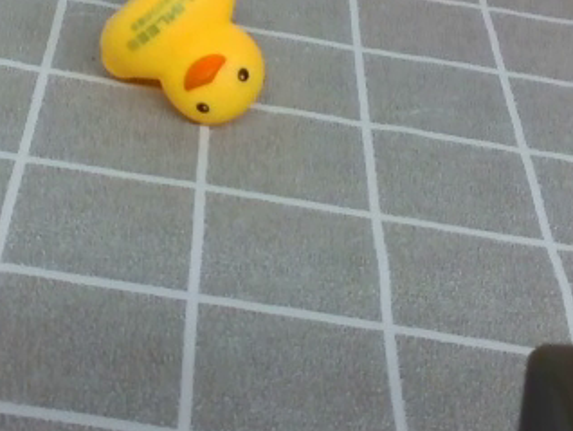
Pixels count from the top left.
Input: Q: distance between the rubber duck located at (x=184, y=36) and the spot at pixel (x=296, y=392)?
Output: Around 0.100 m.
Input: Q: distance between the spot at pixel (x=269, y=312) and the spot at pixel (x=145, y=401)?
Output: Around 0.041 m.
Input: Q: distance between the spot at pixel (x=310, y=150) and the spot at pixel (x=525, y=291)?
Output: Around 0.069 m.
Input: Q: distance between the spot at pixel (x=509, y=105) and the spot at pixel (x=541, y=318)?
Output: Around 0.088 m.
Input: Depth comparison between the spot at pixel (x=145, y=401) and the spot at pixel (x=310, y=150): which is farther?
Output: The spot at pixel (x=310, y=150).
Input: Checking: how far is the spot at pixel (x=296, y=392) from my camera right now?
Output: Around 0.248 m.
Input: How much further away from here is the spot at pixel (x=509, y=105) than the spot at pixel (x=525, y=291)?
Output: Around 0.059 m.
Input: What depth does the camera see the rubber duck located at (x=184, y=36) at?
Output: Around 0.288 m.
